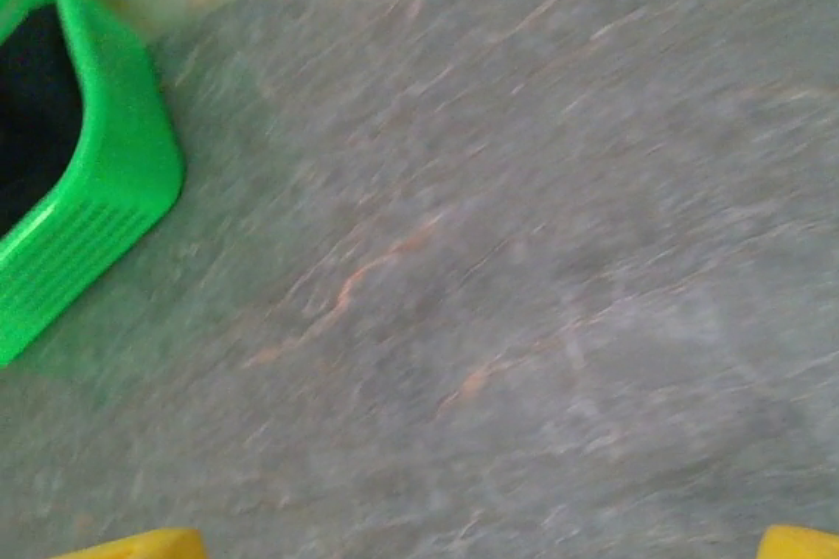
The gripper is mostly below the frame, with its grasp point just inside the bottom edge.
Camera view: the green basket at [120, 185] left or right of the gripper?

The answer is left.

How far ahead, along the approach direction, is the green basket from the gripper fingers? Give it in inches.

Approximately 13.7 inches.

